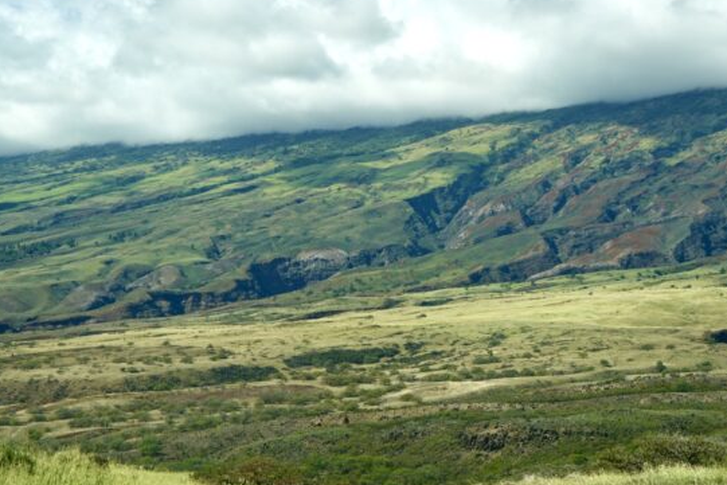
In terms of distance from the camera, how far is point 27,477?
71.2 ft

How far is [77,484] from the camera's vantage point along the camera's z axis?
885 inches

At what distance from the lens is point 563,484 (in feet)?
117

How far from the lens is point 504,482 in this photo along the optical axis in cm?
4580

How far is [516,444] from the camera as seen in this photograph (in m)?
74.4

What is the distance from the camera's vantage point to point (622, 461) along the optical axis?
4797 centimetres

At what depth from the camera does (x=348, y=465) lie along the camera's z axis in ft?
230

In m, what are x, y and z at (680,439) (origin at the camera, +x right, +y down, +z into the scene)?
(14.36, 8.95, 50.06)

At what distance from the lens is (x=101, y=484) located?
24.6 metres

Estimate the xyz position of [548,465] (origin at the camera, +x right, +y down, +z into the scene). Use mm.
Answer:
(10598, 12751, 63257)

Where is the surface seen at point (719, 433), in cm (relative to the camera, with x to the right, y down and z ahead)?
(2310, 1238, 7169)

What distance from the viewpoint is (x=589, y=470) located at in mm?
51426
